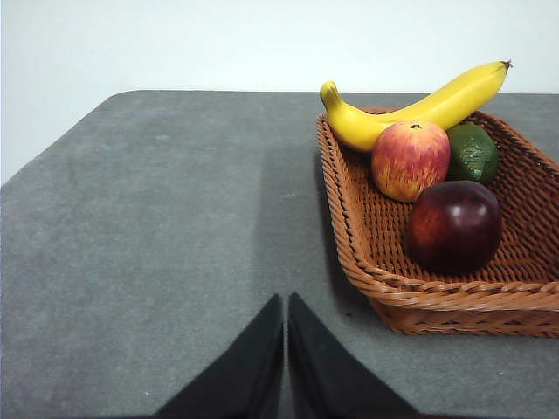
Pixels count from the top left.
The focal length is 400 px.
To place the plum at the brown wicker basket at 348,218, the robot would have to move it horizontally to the left in the image.
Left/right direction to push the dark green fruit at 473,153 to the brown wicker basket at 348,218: left.
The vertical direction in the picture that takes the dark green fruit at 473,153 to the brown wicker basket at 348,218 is down.
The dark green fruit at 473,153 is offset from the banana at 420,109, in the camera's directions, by 3.5 centimeters right, 5.0 centimeters down and 3.9 centimeters back.
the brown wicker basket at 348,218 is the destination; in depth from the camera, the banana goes closer
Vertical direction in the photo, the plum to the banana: up.
